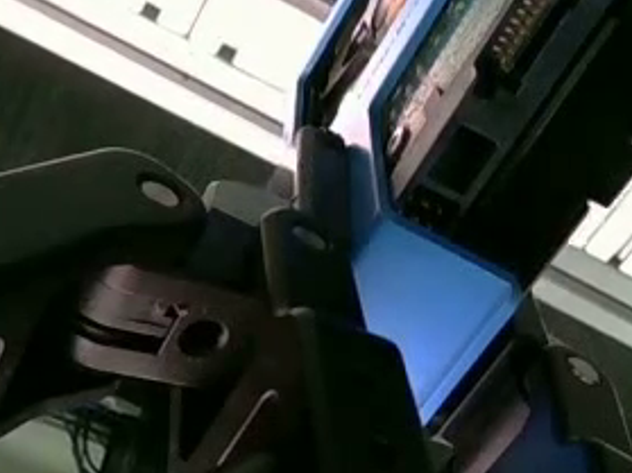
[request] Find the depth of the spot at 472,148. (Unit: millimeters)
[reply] 129 millimeters
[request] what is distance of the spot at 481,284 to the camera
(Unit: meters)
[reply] 0.131 meters
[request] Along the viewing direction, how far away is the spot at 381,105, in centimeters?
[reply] 16.4 centimeters
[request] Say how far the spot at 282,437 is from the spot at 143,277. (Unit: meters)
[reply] 0.028 meters
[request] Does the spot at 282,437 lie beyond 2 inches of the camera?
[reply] Yes
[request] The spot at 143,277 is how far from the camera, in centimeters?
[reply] 10.5 centimeters
